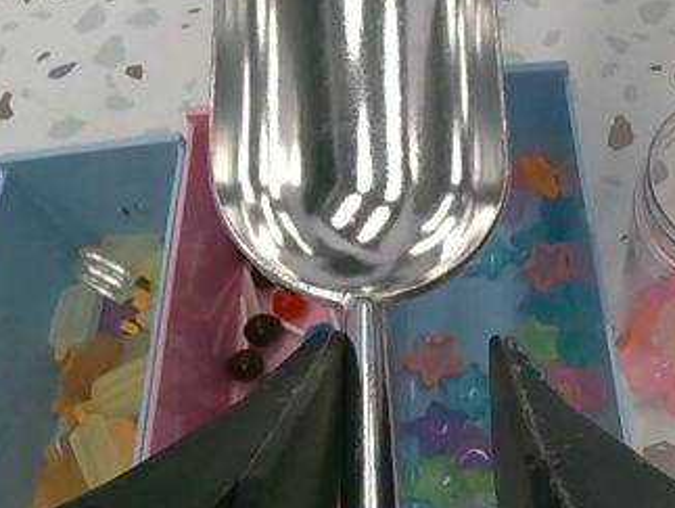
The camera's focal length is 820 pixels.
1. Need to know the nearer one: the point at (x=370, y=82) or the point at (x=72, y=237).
Going with the point at (x=370, y=82).
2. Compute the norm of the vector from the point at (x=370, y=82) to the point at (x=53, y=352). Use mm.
About 227 millimeters, straight-line.
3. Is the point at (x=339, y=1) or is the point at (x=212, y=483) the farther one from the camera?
The point at (x=339, y=1), by depth.
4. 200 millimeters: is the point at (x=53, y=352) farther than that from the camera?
Yes.
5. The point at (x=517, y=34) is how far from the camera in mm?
It's about 411 millimeters away.
